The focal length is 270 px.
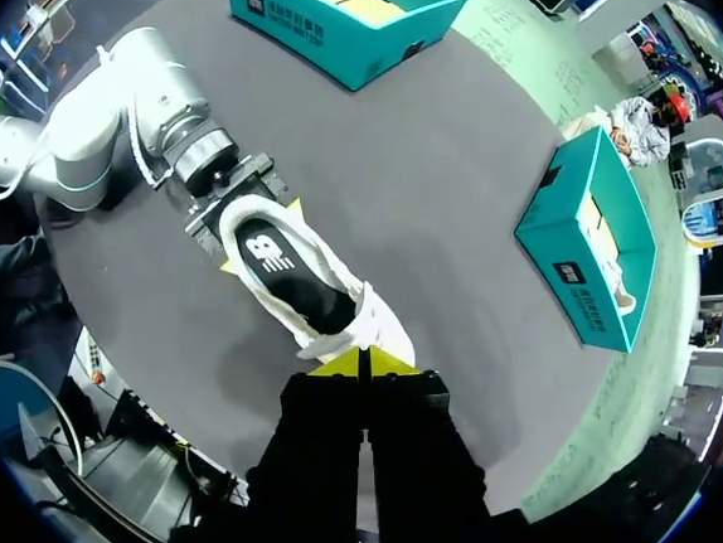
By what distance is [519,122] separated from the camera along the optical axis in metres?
0.425

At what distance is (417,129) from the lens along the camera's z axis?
379mm

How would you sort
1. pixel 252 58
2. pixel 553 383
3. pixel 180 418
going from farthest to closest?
1. pixel 553 383
2. pixel 252 58
3. pixel 180 418

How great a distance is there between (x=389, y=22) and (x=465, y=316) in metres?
0.437

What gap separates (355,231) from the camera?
0.358 meters

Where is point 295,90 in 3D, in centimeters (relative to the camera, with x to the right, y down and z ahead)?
(-10.7, -28.4, 34.3)

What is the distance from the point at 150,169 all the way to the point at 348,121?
291 mm

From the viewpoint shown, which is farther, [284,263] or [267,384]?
[267,384]

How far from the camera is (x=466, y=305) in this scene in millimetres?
388

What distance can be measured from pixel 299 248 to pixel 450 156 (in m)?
0.281

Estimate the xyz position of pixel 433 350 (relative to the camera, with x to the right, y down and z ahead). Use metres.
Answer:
(0.107, 0.119, 0.376)

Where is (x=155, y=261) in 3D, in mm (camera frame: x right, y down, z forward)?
(-297, -8, 302)

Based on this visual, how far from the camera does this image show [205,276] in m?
0.318

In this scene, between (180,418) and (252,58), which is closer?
(180,418)

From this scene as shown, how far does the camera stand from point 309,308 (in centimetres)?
31.6

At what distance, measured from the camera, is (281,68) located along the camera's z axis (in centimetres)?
33.8

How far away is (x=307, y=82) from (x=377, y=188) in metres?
0.216

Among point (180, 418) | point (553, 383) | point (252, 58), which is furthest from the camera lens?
point (553, 383)

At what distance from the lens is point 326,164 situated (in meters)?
0.352

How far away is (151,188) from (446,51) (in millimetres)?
614

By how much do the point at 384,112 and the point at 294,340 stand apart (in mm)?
367

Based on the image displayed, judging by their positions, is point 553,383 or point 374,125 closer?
point 374,125

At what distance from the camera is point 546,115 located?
0.445m
